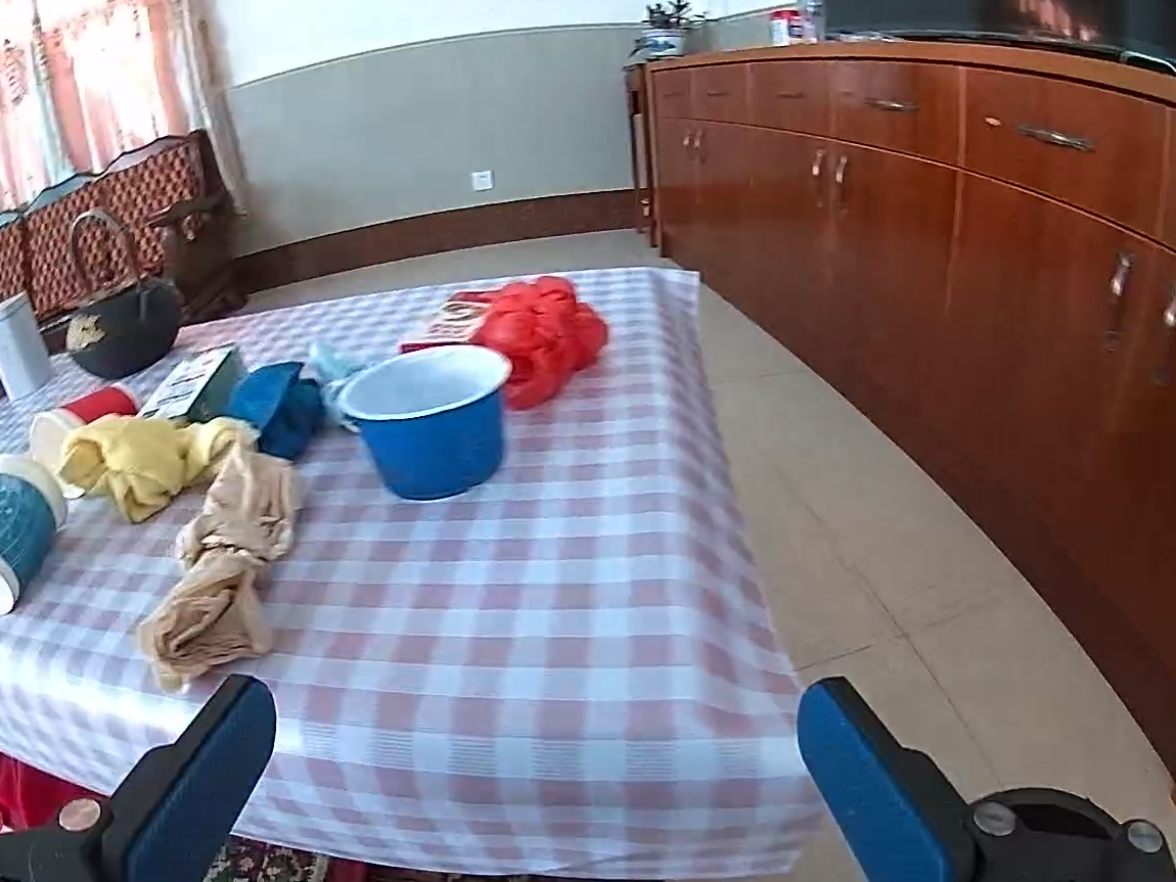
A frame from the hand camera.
Horizontal move in the image needed to bring the cup to the knotted beige cloth seen at (212, 622): right.
The side of the image the cup must move toward to reach the blue bowl seen at (434, 437) is the right.
Sliding the knotted beige cloth seen at (212, 622) over to the blue bowl seen at (434, 437) would move it in the image in this vertical direction: up.
